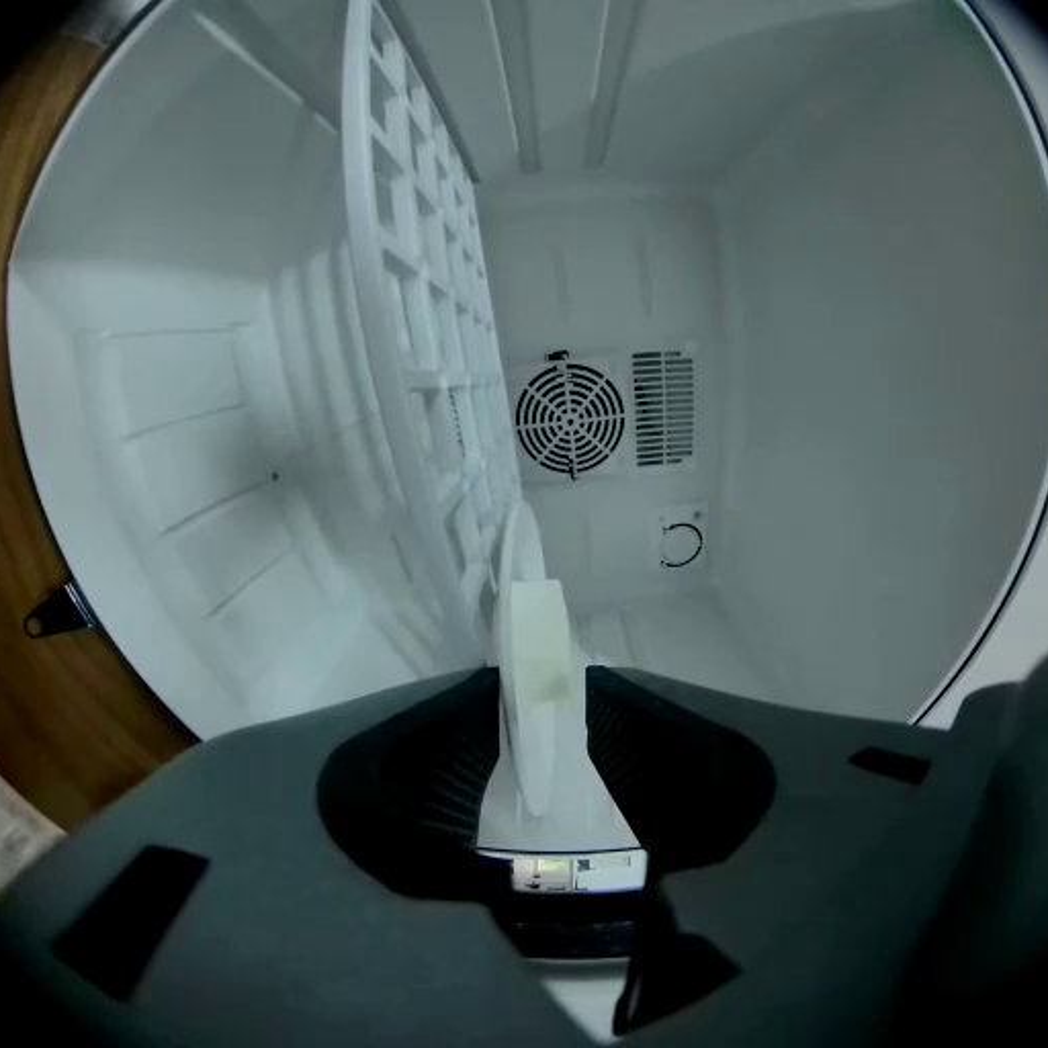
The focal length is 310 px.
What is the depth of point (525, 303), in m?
0.204
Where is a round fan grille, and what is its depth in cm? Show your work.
Pixel: (570, 410)
Edges: (531, 457), (609, 379)
Span in the image = sqrt((609 - 531)**2 + (457 - 379)**2) = 110 px
True span ~ 8.8 cm
Distance = focal length * true span / span in the image = 310 * 8.8 / 110 = 24.8 cm
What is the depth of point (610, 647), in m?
0.253
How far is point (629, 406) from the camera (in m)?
0.231
